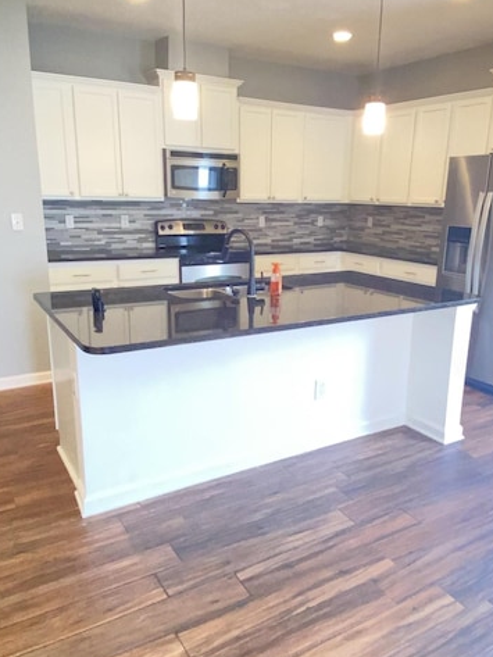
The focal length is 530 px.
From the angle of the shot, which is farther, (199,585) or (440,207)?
(440,207)

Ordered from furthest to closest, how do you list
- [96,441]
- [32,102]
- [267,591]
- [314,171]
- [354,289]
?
[314,171]
[32,102]
[354,289]
[96,441]
[267,591]

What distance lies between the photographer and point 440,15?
12.9ft

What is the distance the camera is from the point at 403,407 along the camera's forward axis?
349cm

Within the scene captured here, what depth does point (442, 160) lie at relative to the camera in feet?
16.2

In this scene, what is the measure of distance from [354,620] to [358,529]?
0.53 m

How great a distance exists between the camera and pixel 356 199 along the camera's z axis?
6.08m

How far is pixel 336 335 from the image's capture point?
3.05 meters

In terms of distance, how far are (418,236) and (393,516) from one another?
381cm

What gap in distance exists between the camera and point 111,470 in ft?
8.31

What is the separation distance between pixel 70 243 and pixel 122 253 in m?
0.48

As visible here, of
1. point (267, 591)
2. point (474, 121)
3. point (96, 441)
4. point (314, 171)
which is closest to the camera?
point (267, 591)

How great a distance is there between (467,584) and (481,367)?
94.9 inches

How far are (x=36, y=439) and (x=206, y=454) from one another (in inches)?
44.9

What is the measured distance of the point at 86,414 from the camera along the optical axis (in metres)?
2.41

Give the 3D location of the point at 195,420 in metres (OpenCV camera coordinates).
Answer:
(-0.26, 0.47, 2.71)

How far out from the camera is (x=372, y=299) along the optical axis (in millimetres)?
2874

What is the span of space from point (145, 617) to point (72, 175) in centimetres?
368

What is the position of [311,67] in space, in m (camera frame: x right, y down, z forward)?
(0.73, -2.87, 5.84)

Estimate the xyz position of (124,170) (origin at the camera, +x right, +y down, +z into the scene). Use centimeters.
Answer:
(-107, -139, 474)

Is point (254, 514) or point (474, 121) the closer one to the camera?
point (254, 514)

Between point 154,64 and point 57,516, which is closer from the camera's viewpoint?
point 57,516

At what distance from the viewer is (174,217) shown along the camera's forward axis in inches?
209
